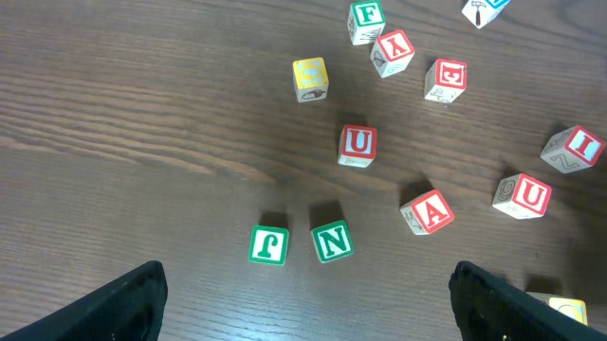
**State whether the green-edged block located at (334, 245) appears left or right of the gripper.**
Right

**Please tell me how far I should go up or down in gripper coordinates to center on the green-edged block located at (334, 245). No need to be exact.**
Down 10 cm

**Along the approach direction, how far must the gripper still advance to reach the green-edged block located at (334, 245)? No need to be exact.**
13 cm

